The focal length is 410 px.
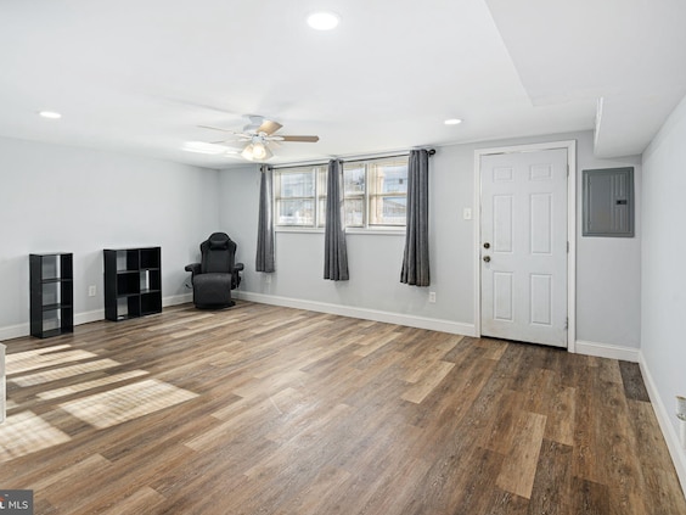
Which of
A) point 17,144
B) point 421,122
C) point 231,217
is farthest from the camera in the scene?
point 231,217

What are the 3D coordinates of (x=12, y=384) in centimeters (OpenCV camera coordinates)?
(-266, 102, 324)

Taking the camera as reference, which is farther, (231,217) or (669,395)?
(231,217)

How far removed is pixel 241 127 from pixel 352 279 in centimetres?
261

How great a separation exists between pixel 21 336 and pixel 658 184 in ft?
20.9

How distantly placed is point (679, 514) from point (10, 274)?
6039 millimetres

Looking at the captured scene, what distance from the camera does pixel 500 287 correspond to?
14.9ft

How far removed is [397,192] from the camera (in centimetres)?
532

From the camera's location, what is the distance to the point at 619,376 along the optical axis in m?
3.49

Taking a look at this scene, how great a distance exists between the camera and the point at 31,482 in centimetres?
198

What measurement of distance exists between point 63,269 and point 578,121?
18.9ft

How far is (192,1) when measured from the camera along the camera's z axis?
1.80 m

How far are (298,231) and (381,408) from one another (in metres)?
3.78

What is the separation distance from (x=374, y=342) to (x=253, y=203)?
3397 mm

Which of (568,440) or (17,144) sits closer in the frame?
(568,440)

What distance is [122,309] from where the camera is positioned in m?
5.69

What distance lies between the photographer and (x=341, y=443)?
240 cm

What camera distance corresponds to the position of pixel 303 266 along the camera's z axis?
6212 millimetres

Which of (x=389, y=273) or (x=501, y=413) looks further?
(x=389, y=273)

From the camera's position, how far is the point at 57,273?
4902mm

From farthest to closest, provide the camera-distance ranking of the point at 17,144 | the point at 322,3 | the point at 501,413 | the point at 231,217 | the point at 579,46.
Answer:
the point at 231,217 > the point at 17,144 > the point at 501,413 > the point at 322,3 > the point at 579,46

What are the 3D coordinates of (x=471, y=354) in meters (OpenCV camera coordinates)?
(1.28, 0.97, 4.08)

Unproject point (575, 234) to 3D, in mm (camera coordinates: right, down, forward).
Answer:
(2326, -230, 4088)
